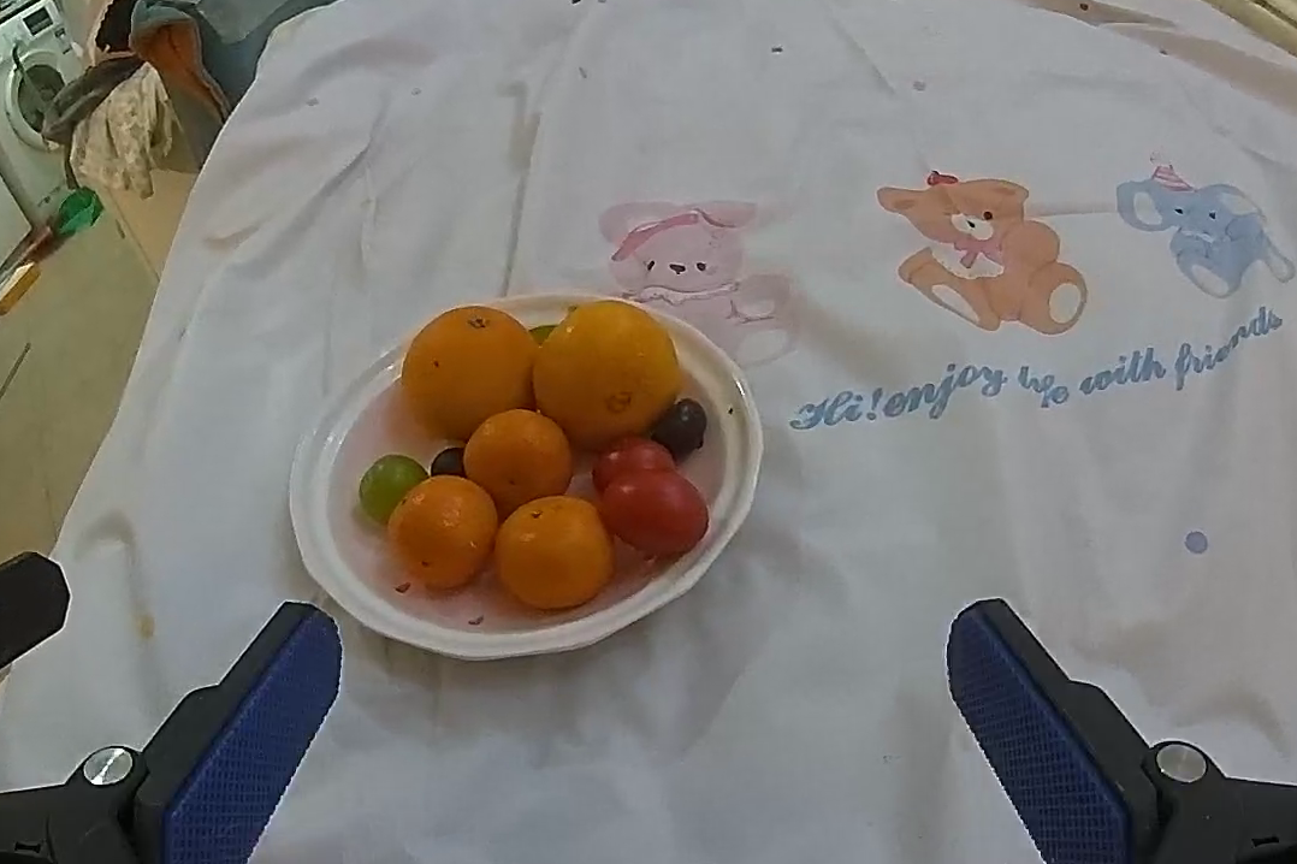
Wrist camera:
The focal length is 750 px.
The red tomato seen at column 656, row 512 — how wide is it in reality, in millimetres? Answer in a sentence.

The real-world width of the red tomato seen at column 656, row 512 is close to 39 mm.

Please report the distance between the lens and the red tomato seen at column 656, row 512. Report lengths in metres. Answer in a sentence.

From where the picture was taken, the red tomato seen at column 656, row 512 is about 0.260 m away.

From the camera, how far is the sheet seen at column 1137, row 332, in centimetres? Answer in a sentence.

The distance from the camera to the sheet seen at column 1137, row 332 is 30.7 cm.

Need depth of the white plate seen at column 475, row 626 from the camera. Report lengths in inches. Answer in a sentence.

The white plate seen at column 475, row 626 is at a depth of 10.1 in.

